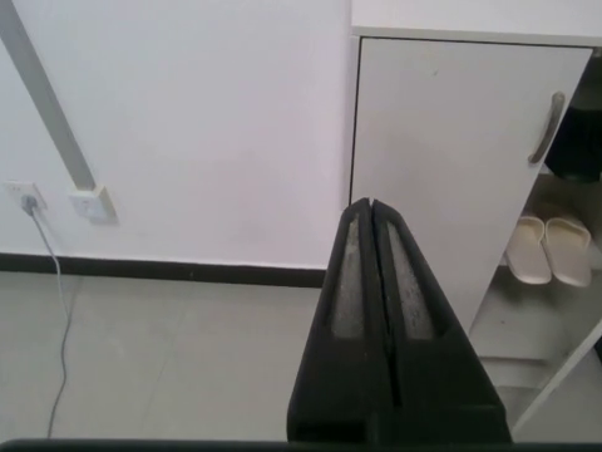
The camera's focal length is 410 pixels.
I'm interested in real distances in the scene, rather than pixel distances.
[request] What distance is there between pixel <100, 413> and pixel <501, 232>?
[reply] 0.876 m
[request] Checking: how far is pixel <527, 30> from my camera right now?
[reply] 0.391 m
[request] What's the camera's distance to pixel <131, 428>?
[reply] 0.880 m
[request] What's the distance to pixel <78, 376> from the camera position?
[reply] 0.969 m
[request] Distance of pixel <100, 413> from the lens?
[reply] 0.907 m
